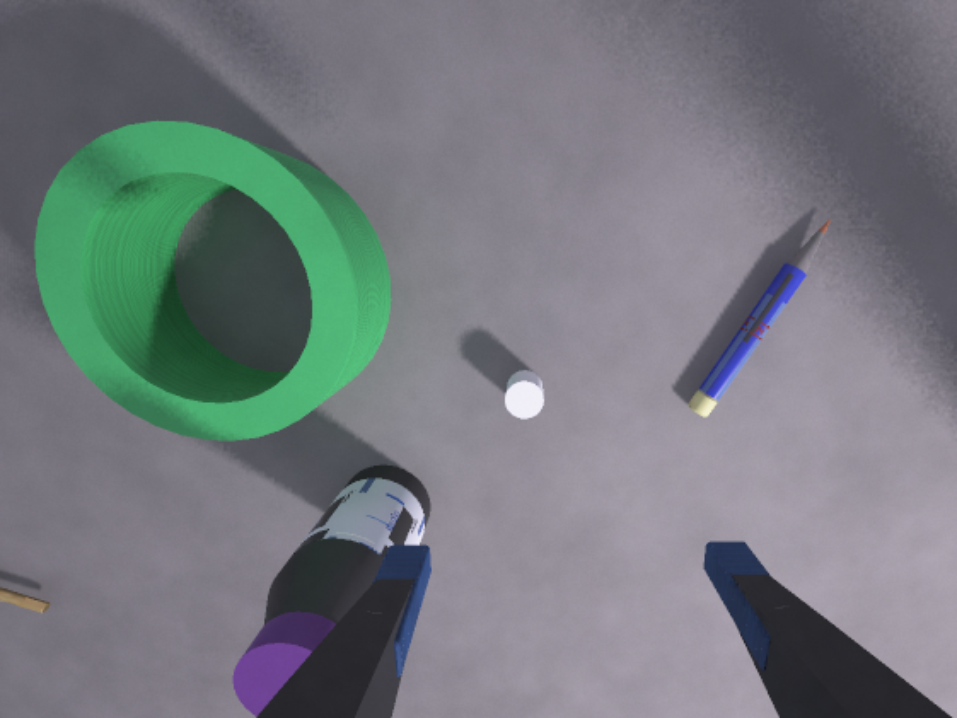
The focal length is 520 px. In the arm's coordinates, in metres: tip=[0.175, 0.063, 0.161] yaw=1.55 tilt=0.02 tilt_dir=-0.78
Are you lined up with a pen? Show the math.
Pen: pixel (756, 326)
Where the gripper would land: (549, 404)
Error right in the picture ≈ 0.085 m
Error up in the picture ≈ 0.037 m
Picture right, in the arm's axes = (cos(yaw), sin(yaw)) = (cos(1.55), sin(1.55)) = (0.021, 1.000)
Picture up, in the arm's axes = (-sin(yaw), cos(yaw)) = (-1.000, 0.021)
Move = error right × picture right + error up × picture up = 0.085 × (0.021, 1.000) + 0.037 × (-1.000, 0.021) = (-0.035, 0.086) m
Goal = tip + move = (0.175, 0.063) + (-0.035, 0.086) = (0.140, 0.149) m
Length of the move = √((-0.035)² + 0.086²) = 0.093 m
Lined up (within 0.02 m)? 0.093 ≥ 0.02, so no
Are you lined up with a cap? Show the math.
Cap: pixel (524, 394)
Where the gripper would land: (549, 404)
Error right in the picture ≈ -0.011 m
Error up in the picture ≈ 0.011 m
Picture right, in the arm's axes = (cos(yaw), sin(yaw)) = (cos(1.55), sin(1.55)) = (0.021, 1.000)
Picture up, in the arm's axes = (-sin(yaw), cos(yaw)) = (-1.000, 0.021)
Move = error right × picture right + error up × picture up = -0.011 × (0.021, 1.000) + 0.011 × (-1.000, 0.021) = (-0.011, -0.011) m
Goal = tip + move = (0.175, 0.063) + (-0.011, -0.011) = (0.164, 0.052) m
Length of the move = √((-0.011)² + (-0.011)²) = 0.016 m
Lined up (within 0.02 m)? 0.016 < 0.02, so yes
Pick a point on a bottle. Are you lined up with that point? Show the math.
Bottle: pixel (330, 575)
Where the gripper would land: (549, 404)
Error right in the picture ≈ -0.074 m
Error up in the picture ≈ -0.032 m
Picture right, in the arm's axes = (cos(yaw), sin(yaw)) = (cos(1.55), sin(1.55)) = (0.021, 1.000)
Picture up, in the arm's axes = (-sin(yaw), cos(yaw)) = (-1.000, 0.021)
Move = error right × picture right + error up × picture up = -0.074 × (0.021, 1.000) + (-0.032) × (-1.000, 0.021) = (0.030, -0.075) m
Goal = tip + move = (0.175, 0.063) + (0.030, -0.075) = (0.205, -0.012) m
Length of the move = √(0.030² + (-0.075)²) = 0.081 m
Lined up (within 0.02 m)? 0.081 ≥ 0.02, so no
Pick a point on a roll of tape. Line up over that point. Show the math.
Roll of tape: pixel (137, 299)
Where the gripper would land: (549, 404)
Error right in the picture ≈ -0.158 m
Error up in the picture ≈ 0.051 m
Picture right, in the arm's axes = (cos(yaw), sin(yaw)) = (cos(1.55), sin(1.55)) = (0.021, 1.000)
Picture up, in the arm's axes = (-sin(yaw), cos(yaw)) = (-1.000, 0.021)
Move = error right × picture right + error up × picture up = -0.158 × (0.021, 1.000) + 0.051 × (-1.000, 0.021) = (-0.054, -0.157) m
Goal = tip + move = (0.175, 0.063) + (-0.054, -0.157) = (0.121, -0.094) m
Length of the move = √((-0.054)² + (-0.157)²) = 0.166 m
Already lined up (within 0.02 m)? 0.166 ≥ 0.02, so no
